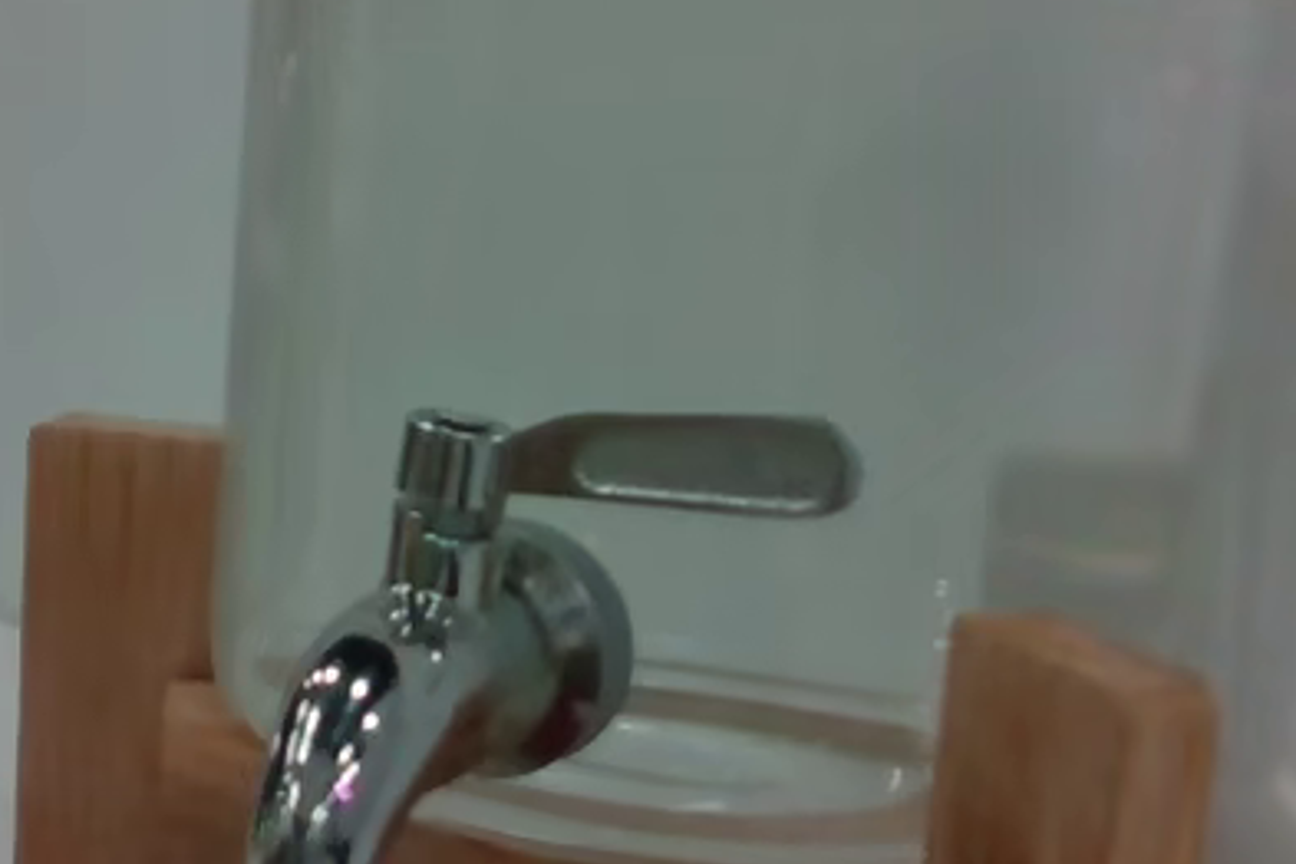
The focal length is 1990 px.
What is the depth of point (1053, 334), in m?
0.260
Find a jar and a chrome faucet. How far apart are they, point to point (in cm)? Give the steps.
Jar: at (750, 47), depth ≈ 24.7 cm
Chrome faucet: at (486, 664), depth ≈ 24.1 cm
Offset across the image ≈ 8.3 cm
Depth offset = 24.7 - 24.1 = 0.6 cm
Straight-line distance = √(offset across the image² + depth offset²) = √(8.3² + 0.6²) = 8.3 cm
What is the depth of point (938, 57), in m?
0.249
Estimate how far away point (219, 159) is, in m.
0.622
